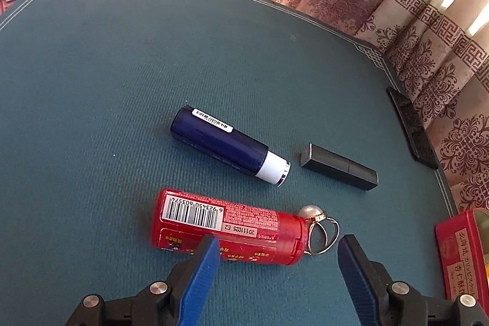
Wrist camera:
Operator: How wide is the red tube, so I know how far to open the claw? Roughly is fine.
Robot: I'd say 32 millimetres.
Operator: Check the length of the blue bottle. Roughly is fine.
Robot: Somewhere around 86 millimetres.
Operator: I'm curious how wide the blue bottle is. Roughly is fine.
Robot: That'd be about 23 millimetres.
